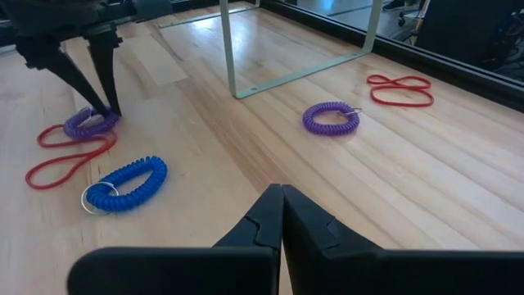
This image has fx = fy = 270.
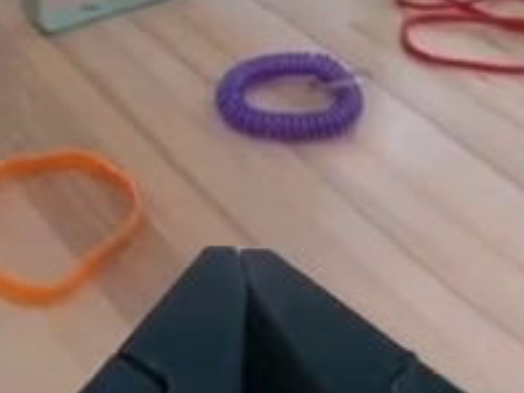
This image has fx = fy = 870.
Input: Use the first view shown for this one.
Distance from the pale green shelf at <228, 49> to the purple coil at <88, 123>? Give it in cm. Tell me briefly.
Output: Around 16.1 centimeters.
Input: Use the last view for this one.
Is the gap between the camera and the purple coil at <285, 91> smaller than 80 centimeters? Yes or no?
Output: yes
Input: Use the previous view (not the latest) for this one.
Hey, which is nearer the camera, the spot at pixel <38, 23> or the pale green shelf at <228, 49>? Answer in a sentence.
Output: The spot at pixel <38, 23> is the nearer one.
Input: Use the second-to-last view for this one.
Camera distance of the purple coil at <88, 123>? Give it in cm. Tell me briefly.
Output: 26.9 centimeters or so.
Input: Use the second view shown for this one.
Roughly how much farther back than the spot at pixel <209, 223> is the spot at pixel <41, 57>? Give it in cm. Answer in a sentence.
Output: That's about 5.8 centimeters.
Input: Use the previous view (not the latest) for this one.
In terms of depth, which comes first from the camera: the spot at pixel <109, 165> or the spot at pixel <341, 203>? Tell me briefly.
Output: the spot at pixel <341, 203>
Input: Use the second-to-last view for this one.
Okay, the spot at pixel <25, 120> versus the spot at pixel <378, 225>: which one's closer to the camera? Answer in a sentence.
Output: I'd say the spot at pixel <378, 225>.
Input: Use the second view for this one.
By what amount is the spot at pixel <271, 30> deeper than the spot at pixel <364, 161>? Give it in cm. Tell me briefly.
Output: Estimated 6.0 centimeters.
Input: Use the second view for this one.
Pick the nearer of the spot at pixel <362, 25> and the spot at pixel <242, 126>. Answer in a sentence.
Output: The spot at pixel <242, 126> is nearer the lens.
